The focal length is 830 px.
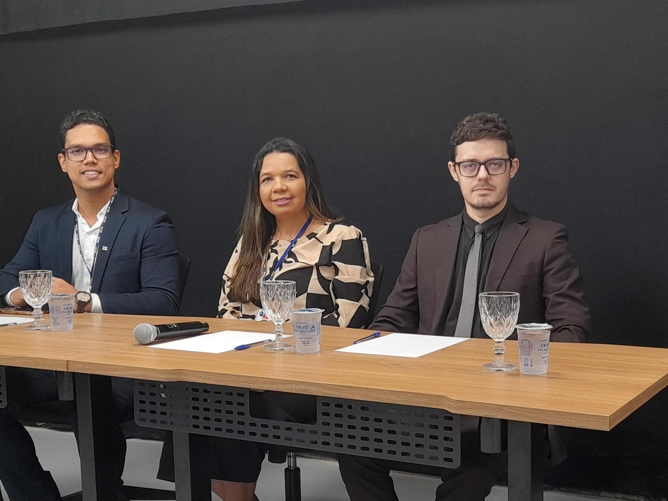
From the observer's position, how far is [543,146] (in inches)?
131

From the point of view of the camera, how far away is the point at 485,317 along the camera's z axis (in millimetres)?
1808

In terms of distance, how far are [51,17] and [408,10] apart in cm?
195

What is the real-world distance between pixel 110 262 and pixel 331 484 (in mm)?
1283

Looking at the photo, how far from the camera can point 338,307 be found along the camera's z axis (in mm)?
2744

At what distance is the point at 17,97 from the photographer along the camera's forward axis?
14.7ft

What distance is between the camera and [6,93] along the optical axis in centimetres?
449

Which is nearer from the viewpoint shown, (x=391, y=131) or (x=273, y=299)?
(x=273, y=299)

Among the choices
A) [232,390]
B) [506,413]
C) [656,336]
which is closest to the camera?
[506,413]

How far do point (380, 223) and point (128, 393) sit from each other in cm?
148

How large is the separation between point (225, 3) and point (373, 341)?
7.63 feet

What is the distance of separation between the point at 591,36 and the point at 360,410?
2116mm

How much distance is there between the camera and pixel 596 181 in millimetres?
3258

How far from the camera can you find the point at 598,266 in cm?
328

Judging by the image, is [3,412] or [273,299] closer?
[273,299]

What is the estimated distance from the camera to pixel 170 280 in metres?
3.17

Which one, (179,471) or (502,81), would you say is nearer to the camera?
(179,471)

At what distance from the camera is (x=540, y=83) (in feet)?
10.9

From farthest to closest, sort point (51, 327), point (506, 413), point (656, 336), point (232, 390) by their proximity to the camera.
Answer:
point (656, 336), point (51, 327), point (232, 390), point (506, 413)

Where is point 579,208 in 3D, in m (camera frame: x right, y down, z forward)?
(0.96, -0.17, 3.29)

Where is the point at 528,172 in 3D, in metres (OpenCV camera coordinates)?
(0.78, -0.31, 3.36)

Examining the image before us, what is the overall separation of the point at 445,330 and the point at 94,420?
3.81 feet

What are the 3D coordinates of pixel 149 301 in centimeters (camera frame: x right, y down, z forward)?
(-68, 19, 305)
